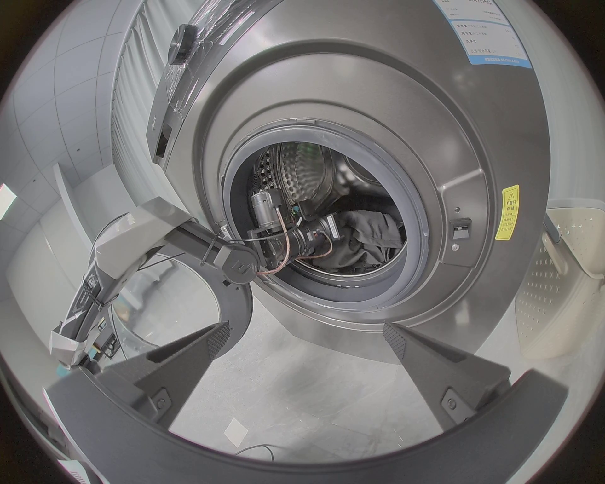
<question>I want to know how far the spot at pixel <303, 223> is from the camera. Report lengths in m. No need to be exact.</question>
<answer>0.29 m.</answer>
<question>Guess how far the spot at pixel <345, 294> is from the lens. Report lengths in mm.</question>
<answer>Maybe 312 mm.</answer>
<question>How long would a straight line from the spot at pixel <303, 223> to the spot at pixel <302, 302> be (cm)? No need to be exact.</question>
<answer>Best guess: 19 cm.</answer>
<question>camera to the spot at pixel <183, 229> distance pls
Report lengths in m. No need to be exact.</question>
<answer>Somewhere near 0.19 m.</answer>
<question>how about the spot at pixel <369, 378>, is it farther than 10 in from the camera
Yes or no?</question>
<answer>yes</answer>
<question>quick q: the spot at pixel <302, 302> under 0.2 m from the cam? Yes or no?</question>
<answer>no</answer>
